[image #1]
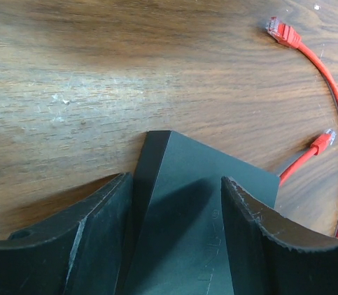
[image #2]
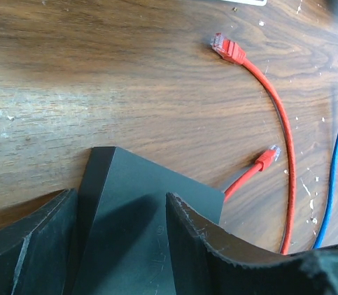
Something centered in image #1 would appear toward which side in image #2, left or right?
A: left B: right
A: left
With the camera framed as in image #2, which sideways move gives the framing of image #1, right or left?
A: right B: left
B: left
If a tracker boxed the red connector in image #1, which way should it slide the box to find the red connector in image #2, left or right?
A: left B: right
A: left
